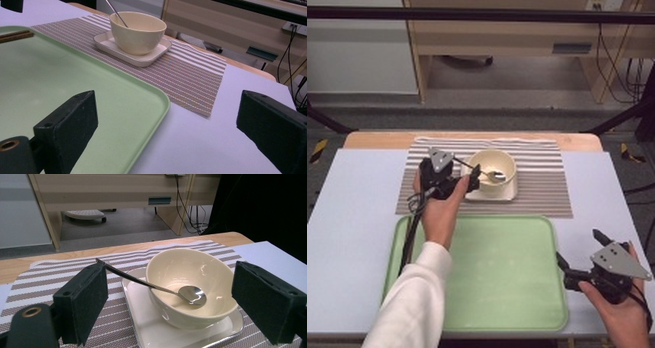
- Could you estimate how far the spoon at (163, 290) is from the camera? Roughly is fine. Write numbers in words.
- eight inches
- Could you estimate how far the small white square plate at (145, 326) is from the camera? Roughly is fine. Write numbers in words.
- eight inches
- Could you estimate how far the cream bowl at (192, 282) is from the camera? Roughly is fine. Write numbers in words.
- ten inches
